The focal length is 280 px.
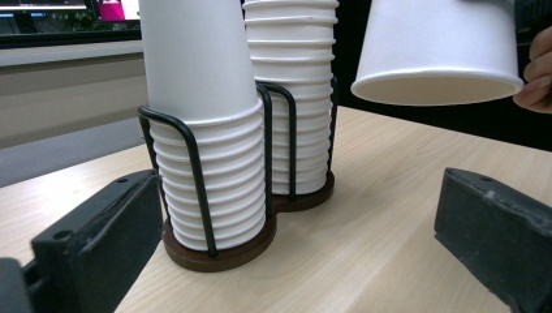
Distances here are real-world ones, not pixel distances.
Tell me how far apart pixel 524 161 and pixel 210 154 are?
40.9cm

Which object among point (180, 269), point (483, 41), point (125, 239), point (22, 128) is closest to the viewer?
point (125, 239)

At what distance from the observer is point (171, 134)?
0.19 m

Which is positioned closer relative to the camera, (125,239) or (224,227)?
(125,239)

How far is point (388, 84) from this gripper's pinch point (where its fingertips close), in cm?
9.7

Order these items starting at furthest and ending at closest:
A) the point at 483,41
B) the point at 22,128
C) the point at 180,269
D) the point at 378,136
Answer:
the point at 22,128 → the point at 378,136 → the point at 180,269 → the point at 483,41

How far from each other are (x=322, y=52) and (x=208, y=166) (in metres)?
0.14

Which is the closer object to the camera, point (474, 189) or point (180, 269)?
point (474, 189)

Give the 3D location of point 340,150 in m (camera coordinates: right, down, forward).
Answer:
(0.094, -0.009, 0.414)

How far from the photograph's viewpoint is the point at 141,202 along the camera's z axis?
7.8 centimetres

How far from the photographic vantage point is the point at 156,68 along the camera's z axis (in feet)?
0.58

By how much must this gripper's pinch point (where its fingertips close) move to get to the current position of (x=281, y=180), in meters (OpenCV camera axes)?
(-0.004, 0.016, 0.170)

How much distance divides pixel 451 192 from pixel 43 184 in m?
0.45

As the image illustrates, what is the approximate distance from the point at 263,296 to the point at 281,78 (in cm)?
17.3

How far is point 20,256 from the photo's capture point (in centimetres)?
24.8

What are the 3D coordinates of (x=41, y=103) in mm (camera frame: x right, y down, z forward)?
(-992, -225, 1182)

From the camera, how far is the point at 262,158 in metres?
0.23

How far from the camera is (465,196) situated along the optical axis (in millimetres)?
79

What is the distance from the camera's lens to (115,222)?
0.217 ft

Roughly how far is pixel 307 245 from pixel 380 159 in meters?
0.19

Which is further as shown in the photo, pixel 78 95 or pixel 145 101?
pixel 145 101

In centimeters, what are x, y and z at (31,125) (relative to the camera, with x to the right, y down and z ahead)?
(-103.1, -13.1, 118.2)

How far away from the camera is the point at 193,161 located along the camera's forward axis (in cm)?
18.3

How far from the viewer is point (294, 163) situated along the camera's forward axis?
10.67 inches

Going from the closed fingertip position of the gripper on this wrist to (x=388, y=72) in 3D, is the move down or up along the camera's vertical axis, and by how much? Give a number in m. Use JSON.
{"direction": "up", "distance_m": 0.055}

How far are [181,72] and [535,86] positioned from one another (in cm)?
24.6

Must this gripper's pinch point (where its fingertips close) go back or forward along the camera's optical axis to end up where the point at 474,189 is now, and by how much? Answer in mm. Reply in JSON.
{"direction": "back", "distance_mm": 37}
